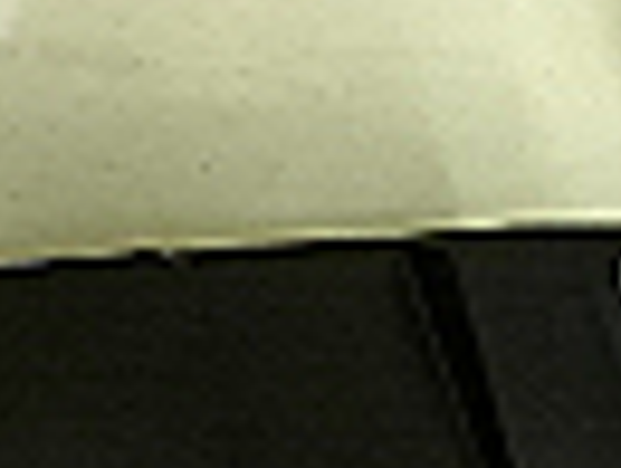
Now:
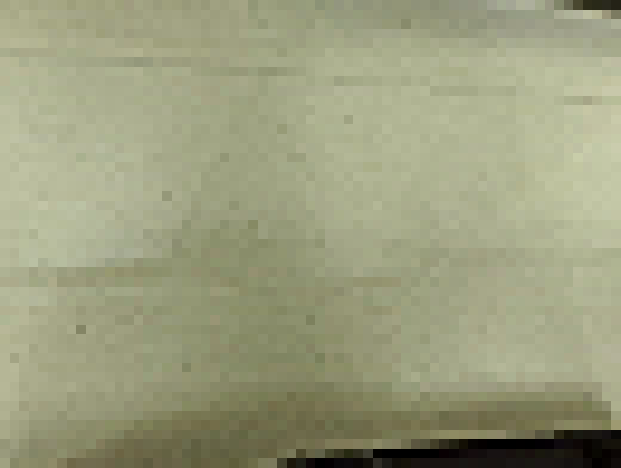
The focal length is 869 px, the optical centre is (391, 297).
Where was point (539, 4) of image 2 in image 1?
out of view
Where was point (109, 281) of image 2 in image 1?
out of view
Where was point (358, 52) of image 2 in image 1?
out of view
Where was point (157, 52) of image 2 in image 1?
out of view
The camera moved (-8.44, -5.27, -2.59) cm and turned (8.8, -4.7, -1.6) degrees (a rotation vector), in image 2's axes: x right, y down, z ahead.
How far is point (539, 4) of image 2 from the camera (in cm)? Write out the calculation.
In image 1: out of view, so can't triangulate
Estimated depth: about 118.9 cm
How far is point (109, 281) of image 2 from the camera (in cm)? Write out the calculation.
In image 1: out of view, so can't triangulate
Estimated depth: about 80.7 cm
